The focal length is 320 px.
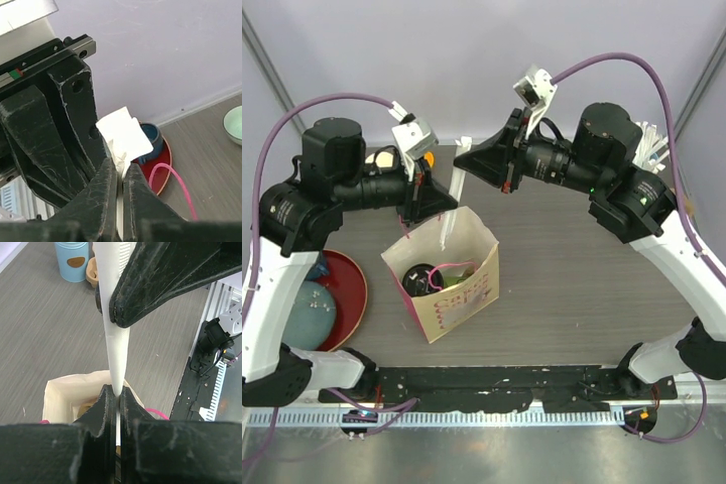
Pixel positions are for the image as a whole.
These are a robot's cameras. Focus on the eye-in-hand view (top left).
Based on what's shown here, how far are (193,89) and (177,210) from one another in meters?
0.365

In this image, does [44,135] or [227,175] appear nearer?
[44,135]

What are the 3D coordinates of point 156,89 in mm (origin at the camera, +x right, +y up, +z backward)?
(96, 83, -859)

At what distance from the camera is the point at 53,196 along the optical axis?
22.3 centimetres

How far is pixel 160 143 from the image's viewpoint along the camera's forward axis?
0.756m

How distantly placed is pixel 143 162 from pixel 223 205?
20.1 centimetres

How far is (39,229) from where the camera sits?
0.112 ft

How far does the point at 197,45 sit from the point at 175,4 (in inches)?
5.25

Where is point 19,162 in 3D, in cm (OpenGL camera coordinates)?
(-6.3, -2.6, -20.1)

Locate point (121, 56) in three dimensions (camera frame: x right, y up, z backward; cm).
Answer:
(0.0, 15.2, -76.0)

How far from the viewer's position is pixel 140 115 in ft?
2.956

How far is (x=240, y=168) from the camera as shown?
2.303 feet

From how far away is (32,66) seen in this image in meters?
0.168

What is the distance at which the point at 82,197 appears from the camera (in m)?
0.098

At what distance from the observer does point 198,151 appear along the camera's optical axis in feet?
2.508

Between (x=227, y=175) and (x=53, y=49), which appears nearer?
(x=53, y=49)

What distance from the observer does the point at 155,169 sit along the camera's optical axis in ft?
2.444

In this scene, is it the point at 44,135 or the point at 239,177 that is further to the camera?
the point at 239,177

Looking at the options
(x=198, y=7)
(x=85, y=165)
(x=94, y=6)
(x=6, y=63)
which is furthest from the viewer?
(x=198, y=7)

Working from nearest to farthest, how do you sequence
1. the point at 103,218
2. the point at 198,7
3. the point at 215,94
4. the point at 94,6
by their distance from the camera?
the point at 103,218, the point at 94,6, the point at 198,7, the point at 215,94

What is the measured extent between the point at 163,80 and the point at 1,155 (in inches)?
27.09

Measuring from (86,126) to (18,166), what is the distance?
5.8cm

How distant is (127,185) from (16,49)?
3.97 inches
